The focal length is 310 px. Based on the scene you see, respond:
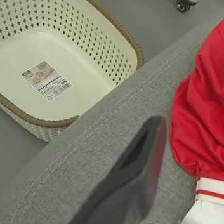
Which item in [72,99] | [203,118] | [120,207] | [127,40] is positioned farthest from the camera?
[72,99]

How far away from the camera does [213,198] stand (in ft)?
0.747

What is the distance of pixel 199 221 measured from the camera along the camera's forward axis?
0.730 ft

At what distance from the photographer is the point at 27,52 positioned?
0.726 meters

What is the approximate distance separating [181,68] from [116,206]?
27.8 centimetres

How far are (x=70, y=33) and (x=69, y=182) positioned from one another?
49.4 cm

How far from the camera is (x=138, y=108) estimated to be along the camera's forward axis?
312mm

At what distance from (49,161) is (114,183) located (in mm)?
224

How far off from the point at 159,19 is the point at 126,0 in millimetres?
95

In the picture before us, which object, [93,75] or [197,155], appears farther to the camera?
[93,75]

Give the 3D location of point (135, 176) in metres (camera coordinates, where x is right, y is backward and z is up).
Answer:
(0.006, -0.079, -0.016)

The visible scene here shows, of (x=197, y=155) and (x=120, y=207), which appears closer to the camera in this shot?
(x=120, y=207)

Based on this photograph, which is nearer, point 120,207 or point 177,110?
point 120,207

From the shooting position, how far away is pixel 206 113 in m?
0.263

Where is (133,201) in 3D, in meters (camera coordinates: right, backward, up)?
(0.005, -0.077, -0.022)

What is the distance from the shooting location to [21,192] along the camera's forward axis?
0.290 m

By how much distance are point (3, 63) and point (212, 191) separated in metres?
0.579

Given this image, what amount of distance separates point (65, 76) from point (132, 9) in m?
0.252

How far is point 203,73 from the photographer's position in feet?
0.934

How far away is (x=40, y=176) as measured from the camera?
292 mm

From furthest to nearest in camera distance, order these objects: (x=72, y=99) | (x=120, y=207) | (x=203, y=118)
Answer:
(x=72, y=99) > (x=203, y=118) > (x=120, y=207)

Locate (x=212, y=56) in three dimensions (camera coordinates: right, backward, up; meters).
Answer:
(0.096, -0.291, 0.055)

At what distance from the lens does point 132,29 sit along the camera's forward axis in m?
0.774
